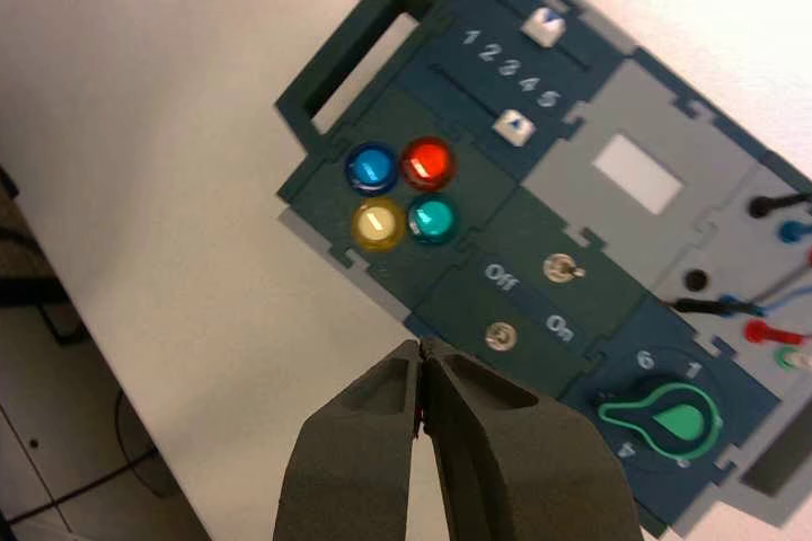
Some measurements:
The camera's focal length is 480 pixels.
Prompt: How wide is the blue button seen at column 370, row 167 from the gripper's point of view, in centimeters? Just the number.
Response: 2.9

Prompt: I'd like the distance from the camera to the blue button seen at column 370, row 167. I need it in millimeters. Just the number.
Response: 280

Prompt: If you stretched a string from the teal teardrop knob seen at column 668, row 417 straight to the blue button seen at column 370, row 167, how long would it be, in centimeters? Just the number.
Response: 21.7

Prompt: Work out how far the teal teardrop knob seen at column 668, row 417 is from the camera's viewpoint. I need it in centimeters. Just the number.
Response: 26.0

